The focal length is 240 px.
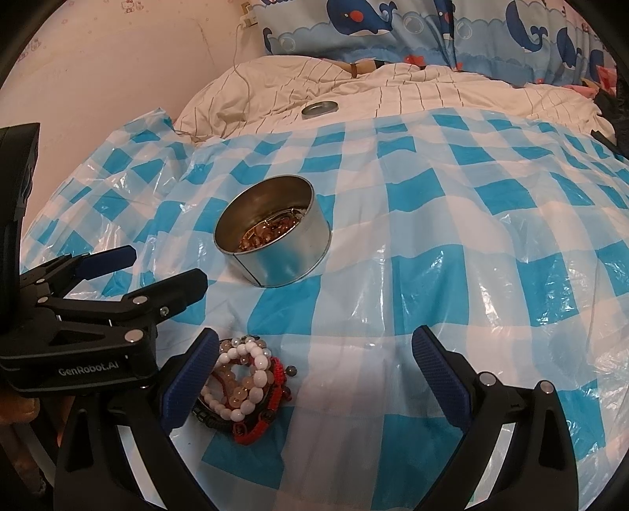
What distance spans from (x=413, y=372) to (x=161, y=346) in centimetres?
20.9

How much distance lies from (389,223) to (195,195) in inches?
10.48

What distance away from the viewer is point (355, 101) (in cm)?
53.4

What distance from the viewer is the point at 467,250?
141mm

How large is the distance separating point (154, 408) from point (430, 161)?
28.8 centimetres

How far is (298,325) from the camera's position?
163mm

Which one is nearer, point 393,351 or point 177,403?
point 177,403

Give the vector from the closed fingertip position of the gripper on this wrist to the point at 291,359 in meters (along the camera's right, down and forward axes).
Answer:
(-0.017, 0.026, 0.020)

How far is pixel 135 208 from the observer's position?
1.105 feet

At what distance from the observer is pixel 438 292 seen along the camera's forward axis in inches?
5.37

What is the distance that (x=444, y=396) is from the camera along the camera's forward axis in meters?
0.07

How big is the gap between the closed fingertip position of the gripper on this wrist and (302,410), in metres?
0.05

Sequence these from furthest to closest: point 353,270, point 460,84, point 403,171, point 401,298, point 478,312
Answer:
point 460,84 > point 403,171 > point 353,270 > point 401,298 > point 478,312

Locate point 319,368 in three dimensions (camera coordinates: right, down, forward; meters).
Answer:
(0.003, 0.065, 0.140)

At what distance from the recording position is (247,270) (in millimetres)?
193

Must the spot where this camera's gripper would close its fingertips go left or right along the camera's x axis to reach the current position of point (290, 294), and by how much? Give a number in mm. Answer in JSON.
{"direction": "left", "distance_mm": 21}

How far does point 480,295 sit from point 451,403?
0.09 metres

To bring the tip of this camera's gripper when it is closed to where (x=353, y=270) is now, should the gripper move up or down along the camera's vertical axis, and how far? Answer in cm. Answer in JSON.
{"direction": "up", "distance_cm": 3.2}

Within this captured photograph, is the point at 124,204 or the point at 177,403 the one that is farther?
the point at 124,204

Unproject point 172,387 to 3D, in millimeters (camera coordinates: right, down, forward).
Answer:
(-46, 40, 61)

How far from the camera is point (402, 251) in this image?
0.17 m

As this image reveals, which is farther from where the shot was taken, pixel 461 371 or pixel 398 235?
pixel 398 235

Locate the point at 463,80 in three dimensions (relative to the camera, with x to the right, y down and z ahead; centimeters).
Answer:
(46.4, -57.4, 48.4)

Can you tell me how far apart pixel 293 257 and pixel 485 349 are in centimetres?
15.0

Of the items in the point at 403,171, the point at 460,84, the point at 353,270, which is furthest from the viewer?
the point at 460,84

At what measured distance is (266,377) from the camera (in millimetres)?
122

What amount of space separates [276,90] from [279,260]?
0.77m
